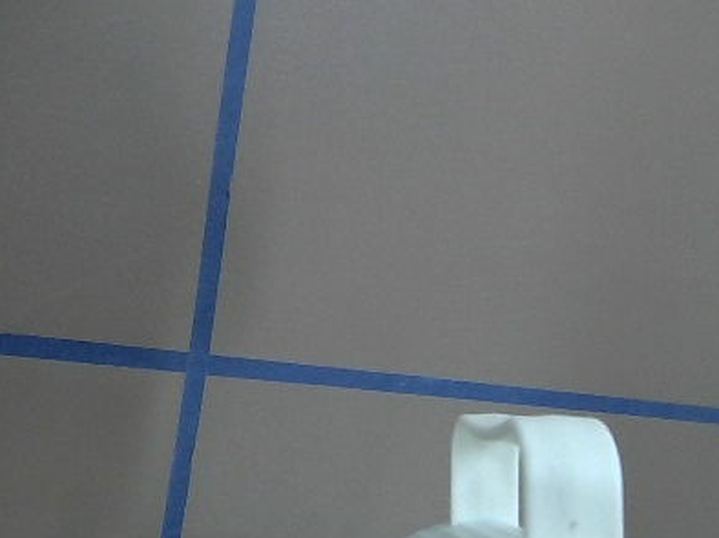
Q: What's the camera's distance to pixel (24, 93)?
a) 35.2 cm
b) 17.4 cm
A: a) 35.2 cm
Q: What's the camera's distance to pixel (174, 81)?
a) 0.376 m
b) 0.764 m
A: a) 0.376 m
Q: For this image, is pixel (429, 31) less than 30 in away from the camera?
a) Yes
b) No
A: a) Yes
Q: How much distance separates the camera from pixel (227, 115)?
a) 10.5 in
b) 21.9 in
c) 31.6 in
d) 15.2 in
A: d) 15.2 in
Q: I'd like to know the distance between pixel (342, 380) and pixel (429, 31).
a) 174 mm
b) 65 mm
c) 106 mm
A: a) 174 mm
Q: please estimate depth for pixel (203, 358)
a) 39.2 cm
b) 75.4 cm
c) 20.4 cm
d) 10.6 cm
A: a) 39.2 cm
